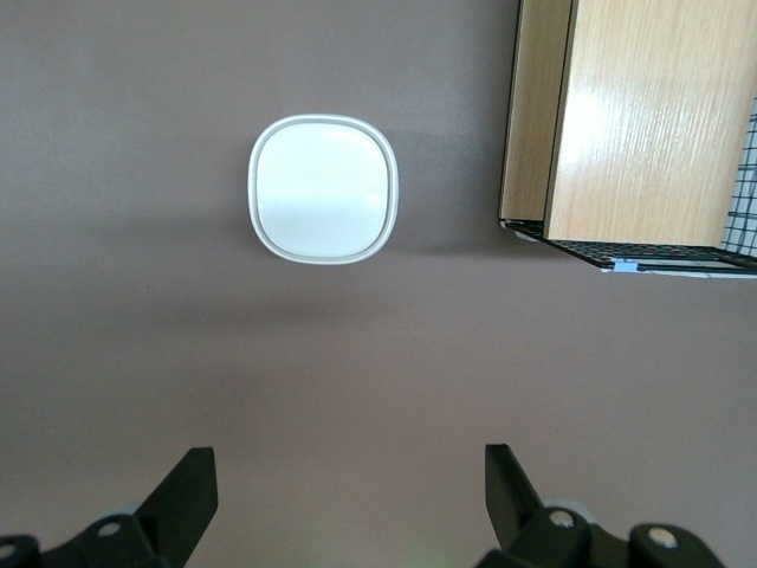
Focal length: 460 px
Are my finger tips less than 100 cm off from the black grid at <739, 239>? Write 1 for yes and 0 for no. 1
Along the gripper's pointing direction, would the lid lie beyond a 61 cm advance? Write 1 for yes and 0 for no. 0
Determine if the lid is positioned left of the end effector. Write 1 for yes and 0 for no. 1
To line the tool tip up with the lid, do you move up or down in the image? up
